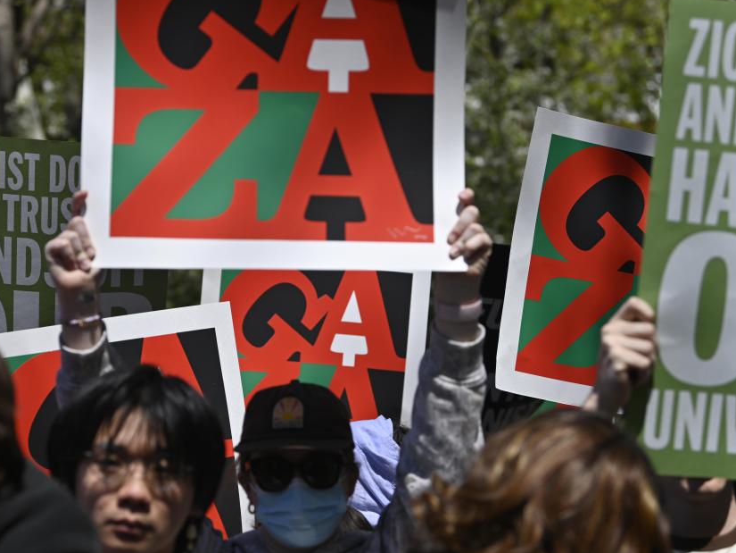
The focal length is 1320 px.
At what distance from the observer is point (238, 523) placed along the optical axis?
12.0 ft

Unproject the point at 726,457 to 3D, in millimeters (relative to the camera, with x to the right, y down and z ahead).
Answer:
(732, 370, 2736)

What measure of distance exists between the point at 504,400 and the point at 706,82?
209 centimetres

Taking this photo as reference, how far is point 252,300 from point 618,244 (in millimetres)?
1306

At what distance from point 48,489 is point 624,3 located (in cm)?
1650

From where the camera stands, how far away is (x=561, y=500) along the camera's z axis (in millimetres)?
1935

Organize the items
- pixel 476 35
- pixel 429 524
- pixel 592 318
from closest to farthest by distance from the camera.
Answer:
pixel 429 524, pixel 592 318, pixel 476 35

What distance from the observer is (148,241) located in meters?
2.83

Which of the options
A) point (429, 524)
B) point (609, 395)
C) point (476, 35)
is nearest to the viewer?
point (429, 524)

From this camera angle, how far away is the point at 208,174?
113 inches

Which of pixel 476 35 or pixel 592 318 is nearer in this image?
pixel 592 318

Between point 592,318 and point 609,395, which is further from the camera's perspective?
point 592,318

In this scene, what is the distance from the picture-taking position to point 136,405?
102 inches

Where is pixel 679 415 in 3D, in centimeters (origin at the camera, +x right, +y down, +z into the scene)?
(62, 28, 268)

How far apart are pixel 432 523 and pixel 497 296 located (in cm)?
298

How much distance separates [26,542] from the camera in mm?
1997

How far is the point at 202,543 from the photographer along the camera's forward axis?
9.42 ft

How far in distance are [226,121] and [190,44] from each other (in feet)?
0.62

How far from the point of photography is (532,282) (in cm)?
406

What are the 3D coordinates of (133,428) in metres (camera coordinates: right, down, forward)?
(-0.46, 0.30, 2.57)

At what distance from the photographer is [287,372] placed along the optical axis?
4570 millimetres

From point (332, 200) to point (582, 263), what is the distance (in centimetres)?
138

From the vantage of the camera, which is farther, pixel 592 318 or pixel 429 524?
pixel 592 318
